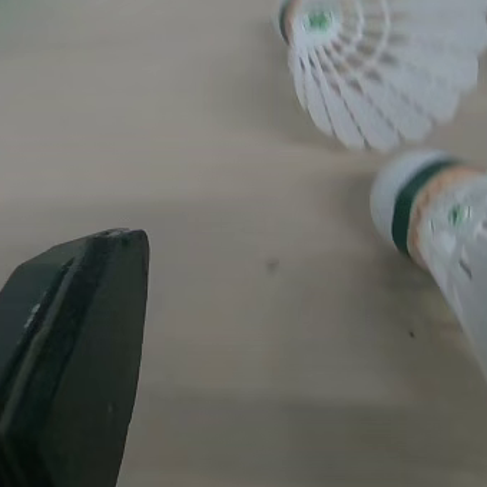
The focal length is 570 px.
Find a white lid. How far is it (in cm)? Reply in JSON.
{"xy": [398, 172], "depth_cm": 13.2}
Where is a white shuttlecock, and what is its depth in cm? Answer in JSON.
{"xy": [383, 29], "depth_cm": 16.6}
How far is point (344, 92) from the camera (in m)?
0.16
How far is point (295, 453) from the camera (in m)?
0.10
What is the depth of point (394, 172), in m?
0.13
